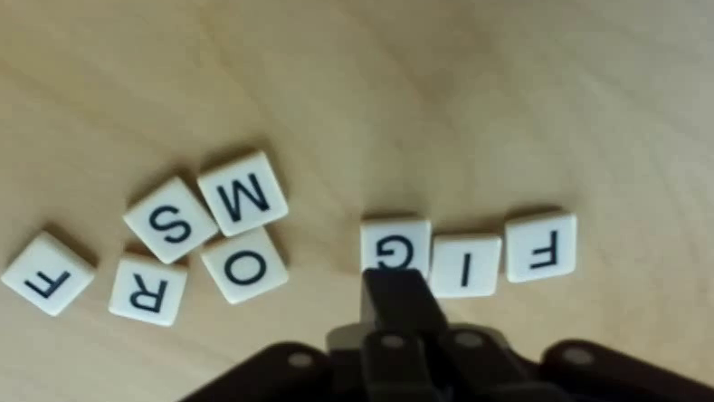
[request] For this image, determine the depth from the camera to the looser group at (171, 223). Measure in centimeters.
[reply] 17 centimeters
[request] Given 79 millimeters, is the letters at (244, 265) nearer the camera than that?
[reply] Nope
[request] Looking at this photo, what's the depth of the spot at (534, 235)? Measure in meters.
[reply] 0.19 meters
